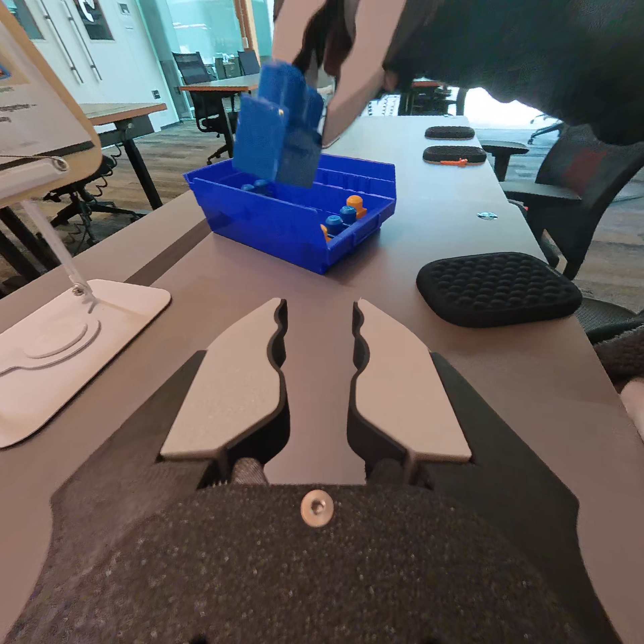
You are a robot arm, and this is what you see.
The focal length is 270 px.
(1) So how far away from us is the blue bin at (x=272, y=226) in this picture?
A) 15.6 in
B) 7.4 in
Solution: A
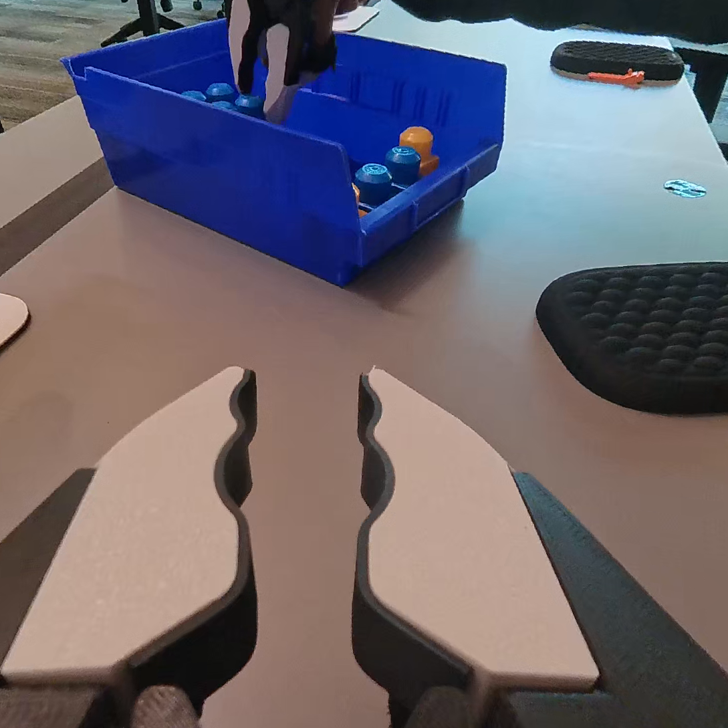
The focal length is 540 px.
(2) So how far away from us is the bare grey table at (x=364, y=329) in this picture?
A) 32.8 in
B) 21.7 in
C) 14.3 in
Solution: C
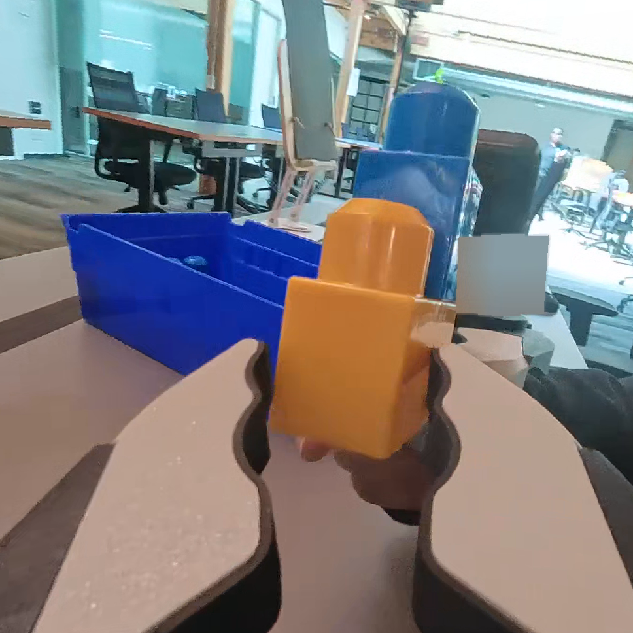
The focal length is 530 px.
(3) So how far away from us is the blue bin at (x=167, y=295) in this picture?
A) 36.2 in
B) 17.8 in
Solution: B
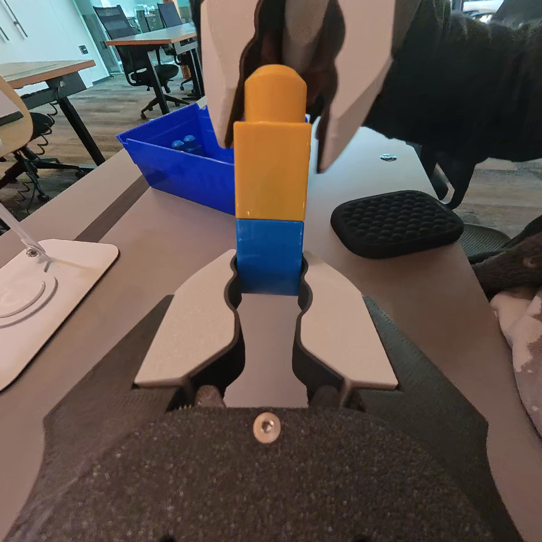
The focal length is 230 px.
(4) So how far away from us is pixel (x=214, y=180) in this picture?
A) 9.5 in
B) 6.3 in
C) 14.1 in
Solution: C
